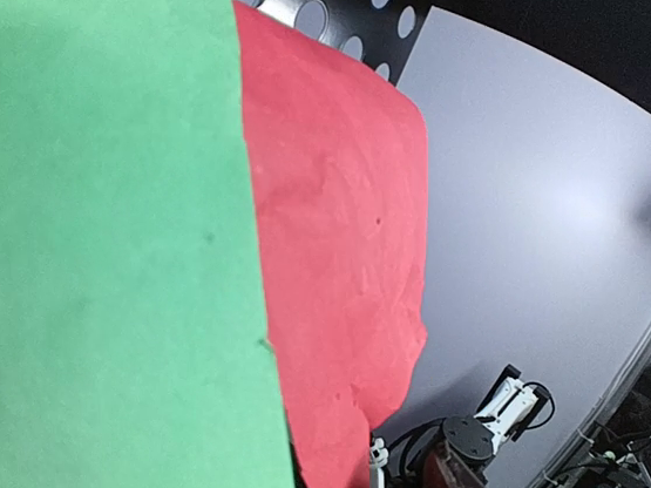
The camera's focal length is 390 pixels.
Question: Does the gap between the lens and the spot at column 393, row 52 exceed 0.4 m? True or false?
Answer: False

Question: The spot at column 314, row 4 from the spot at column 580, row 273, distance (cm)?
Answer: About 66.0 cm, straight-line.

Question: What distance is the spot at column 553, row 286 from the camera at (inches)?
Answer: Maybe 24.6 in.

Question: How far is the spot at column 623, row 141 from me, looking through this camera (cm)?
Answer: The spot at column 623, row 141 sits about 56.0 cm away.

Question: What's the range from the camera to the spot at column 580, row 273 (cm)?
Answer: Around 60.5 cm.

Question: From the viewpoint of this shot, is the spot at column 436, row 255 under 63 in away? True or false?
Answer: True

